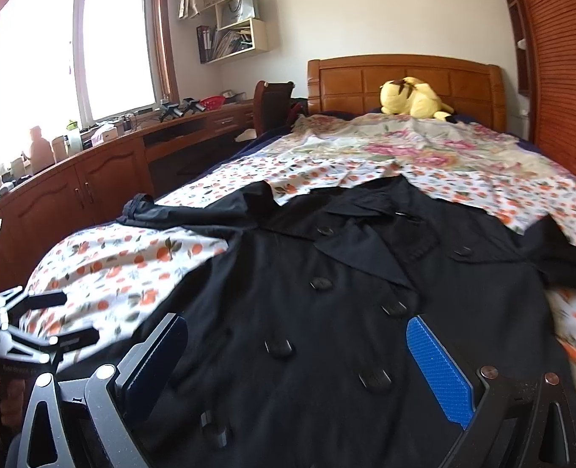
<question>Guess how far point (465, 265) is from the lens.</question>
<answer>251mm.</answer>
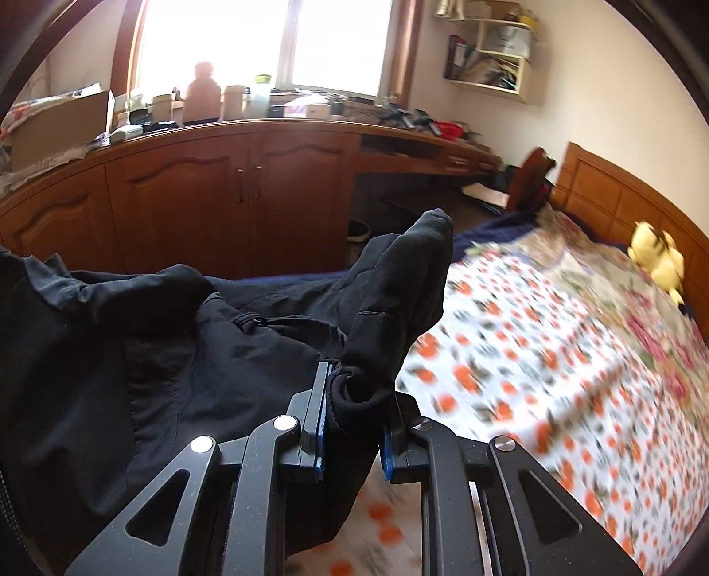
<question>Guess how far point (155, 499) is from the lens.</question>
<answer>40mm.</answer>
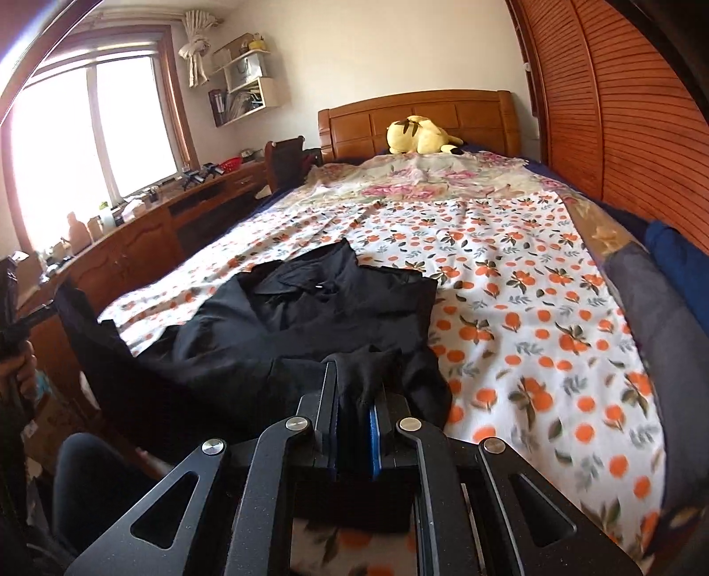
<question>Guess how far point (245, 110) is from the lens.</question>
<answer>1770mm.</answer>
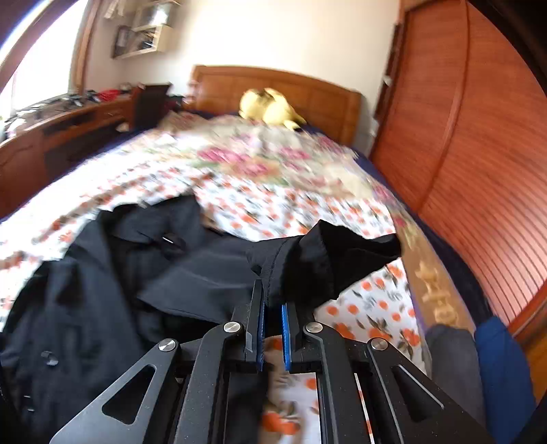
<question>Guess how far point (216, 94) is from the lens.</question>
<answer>1460mm.</answer>
